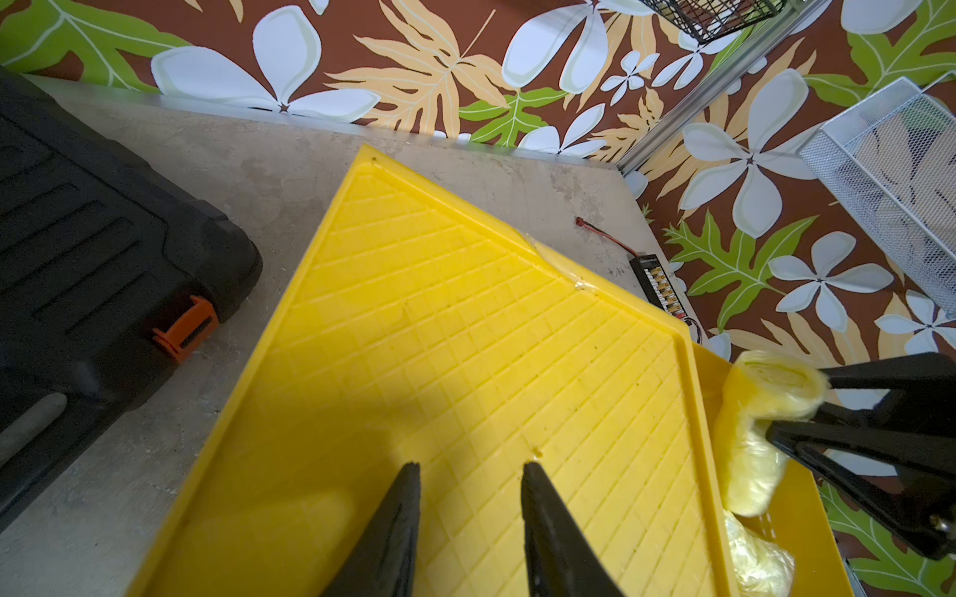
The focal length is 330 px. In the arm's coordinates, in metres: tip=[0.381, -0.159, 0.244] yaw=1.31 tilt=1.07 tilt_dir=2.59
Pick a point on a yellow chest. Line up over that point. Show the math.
Yellow chest: at (466, 320)
Where the gripper would land: (461, 484)
Gap right in the image: about 0.001 m
Gap up in the image: about 0.052 m
Image right, in the arm's axes = (cos(yaw), sin(yaw)) = (cos(1.31), sin(1.31)) = (0.258, 0.966)
Image up, in the arm's axes = (-sin(yaw), cos(yaw)) = (-0.966, 0.258)
Move = gap right * image right + gap up * image up = 0.001 * (0.258, 0.966) + 0.052 * (-0.966, 0.258) = (-0.050, 0.014) m
Goal = tip + move = (0.381, -0.159) + (-0.050, 0.014) = (0.331, -0.145) m
Distance to move = sqrt((-0.050)^2 + 0.014^2) = 0.052 m
Lined up before moving (within 0.02 m)? 0.052 >= 0.02, so no
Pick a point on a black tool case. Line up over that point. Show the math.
Black tool case: at (93, 207)
Where the gripper would land: (461, 484)
Gap right in the image: about -0.188 m
Gap up in the image: about 0.143 m
Image right, in the arm's axes = (cos(yaw), sin(yaw)) = (cos(1.31), sin(1.31)) = (0.258, 0.966)
Image up, in the arm's axes = (-sin(yaw), cos(yaw)) = (-0.966, 0.258)
Move = gap right * image right + gap up * image up = -0.188 * (0.258, 0.966) + 0.143 * (-0.966, 0.258) = (-0.187, -0.145) m
Goal = tip + move = (0.381, -0.159) + (-0.187, -0.145) = (0.194, -0.304) m
Distance to move = sqrt((-0.187)^2 + (-0.145)^2) = 0.237 m
Lined up before moving (within 0.02 m)? 0.237 >= 0.02, so no
